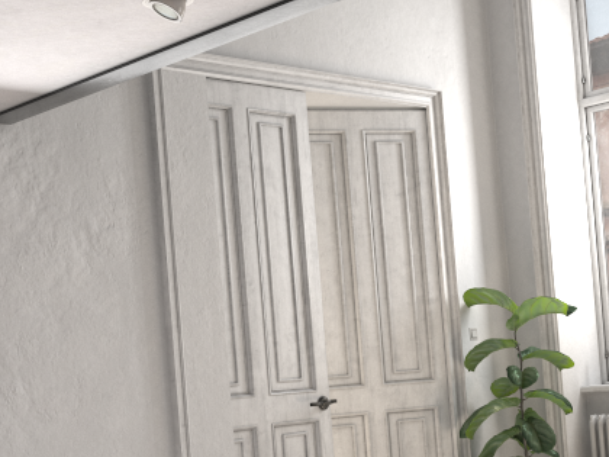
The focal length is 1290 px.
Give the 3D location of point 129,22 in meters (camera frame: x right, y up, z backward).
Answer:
(-0.63, 0.74, -4.74)

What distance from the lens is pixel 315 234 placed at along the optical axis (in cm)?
757

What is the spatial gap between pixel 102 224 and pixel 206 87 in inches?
42.7

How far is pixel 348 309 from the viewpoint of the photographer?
8.06 metres

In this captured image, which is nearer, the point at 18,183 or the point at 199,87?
the point at 18,183

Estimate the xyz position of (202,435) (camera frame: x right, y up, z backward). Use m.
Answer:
(-0.54, -1.09, -6.72)

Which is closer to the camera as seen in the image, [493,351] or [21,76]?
[21,76]

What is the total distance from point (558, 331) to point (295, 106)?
239 centimetres

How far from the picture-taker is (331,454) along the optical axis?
741 cm

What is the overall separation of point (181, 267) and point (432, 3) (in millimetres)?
2870

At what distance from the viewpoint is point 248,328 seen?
708cm

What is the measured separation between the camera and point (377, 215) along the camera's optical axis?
8.22m

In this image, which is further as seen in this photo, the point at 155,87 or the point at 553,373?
the point at 553,373

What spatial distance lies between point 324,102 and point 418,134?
72 cm

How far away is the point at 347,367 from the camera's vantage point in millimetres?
7995

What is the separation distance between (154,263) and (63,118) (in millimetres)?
873

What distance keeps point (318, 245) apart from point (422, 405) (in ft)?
3.99

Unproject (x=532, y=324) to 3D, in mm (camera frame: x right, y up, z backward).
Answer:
(1529, -644, -8631)

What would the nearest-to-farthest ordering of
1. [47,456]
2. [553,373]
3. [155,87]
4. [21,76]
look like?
[21,76]
[47,456]
[155,87]
[553,373]

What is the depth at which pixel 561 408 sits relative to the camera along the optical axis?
804 cm

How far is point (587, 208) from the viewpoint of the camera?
29.2ft

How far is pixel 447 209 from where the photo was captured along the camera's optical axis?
27.5ft

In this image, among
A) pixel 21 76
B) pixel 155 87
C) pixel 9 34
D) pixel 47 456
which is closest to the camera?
pixel 9 34
